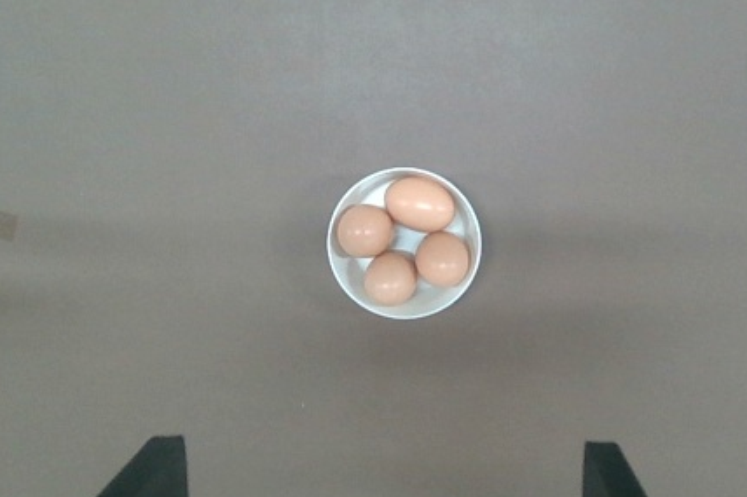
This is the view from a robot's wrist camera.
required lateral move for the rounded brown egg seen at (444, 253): Right
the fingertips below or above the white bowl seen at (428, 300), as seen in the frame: Below
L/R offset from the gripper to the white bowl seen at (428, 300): Right by 0.9 cm
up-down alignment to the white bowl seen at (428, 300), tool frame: Down by 5.4 cm
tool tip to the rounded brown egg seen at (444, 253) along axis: 36.1 cm
